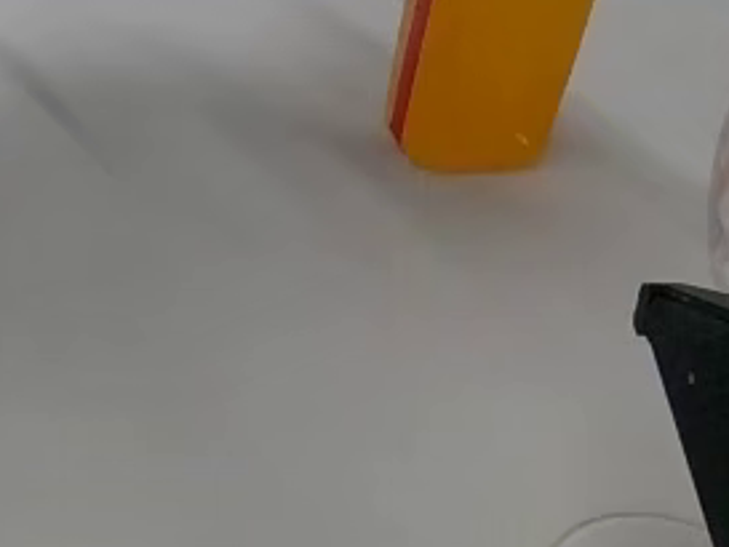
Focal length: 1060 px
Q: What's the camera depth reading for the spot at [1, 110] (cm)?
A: About 37.6cm
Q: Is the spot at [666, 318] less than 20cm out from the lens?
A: Yes
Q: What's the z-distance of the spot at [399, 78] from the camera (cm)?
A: About 37.4cm
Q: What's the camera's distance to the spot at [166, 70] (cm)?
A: About 41.6cm
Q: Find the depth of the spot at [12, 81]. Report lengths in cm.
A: About 39.3cm
